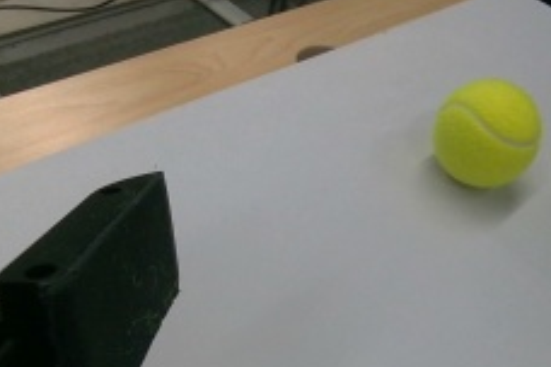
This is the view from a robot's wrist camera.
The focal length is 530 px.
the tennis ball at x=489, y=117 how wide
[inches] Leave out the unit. 2.4
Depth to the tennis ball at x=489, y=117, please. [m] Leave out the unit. 0.299
